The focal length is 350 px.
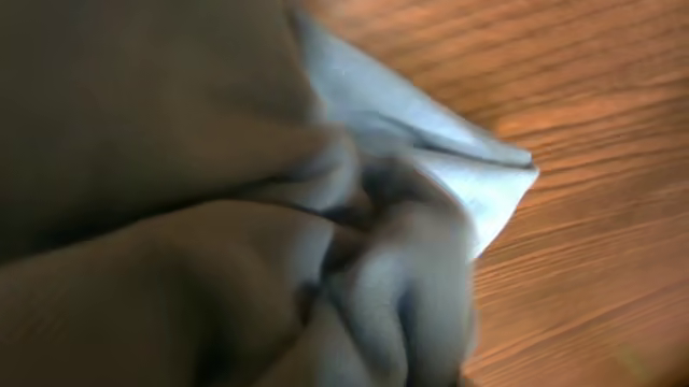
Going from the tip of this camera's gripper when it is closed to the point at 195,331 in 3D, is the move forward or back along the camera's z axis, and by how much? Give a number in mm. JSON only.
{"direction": "back", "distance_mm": 17}

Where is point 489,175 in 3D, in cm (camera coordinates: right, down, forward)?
(5.5, -0.7, 13.5)

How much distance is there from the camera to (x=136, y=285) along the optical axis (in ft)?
0.262

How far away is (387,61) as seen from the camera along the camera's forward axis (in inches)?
4.78

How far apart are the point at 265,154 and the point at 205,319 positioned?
1.94 inches

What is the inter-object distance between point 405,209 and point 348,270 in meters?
0.028

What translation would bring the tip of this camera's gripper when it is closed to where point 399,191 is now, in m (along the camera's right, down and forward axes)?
(0.018, -0.034, 0.018)

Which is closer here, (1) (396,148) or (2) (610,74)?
(1) (396,148)

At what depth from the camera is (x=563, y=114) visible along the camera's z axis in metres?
0.151

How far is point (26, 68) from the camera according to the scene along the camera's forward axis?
3.57 inches

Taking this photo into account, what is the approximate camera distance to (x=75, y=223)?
10.3cm

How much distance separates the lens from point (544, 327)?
235mm

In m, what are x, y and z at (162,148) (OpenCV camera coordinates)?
(-0.053, -0.013, 0.101)

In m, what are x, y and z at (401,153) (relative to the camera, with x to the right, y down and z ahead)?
(0.019, -0.014, 0.123)

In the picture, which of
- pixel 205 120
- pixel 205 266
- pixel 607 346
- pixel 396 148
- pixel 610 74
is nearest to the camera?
pixel 205 266

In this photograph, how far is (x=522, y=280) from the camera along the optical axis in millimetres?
203

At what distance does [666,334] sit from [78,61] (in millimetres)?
416

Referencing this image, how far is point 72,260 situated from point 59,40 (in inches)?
2.27

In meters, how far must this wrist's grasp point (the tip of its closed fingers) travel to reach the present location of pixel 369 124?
0.064

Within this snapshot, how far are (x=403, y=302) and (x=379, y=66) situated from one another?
74 millimetres

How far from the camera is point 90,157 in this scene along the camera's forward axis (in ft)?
0.325

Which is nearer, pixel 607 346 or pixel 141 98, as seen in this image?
pixel 141 98

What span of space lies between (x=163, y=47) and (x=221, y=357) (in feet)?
0.271

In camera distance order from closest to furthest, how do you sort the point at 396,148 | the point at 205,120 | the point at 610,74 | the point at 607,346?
1. the point at 205,120
2. the point at 396,148
3. the point at 610,74
4. the point at 607,346

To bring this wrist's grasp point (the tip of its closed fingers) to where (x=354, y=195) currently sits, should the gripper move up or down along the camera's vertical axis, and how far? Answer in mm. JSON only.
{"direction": "up", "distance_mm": 33}

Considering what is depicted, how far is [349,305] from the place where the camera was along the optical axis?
0.082 meters

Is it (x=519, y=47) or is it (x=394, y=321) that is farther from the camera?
(x=519, y=47)
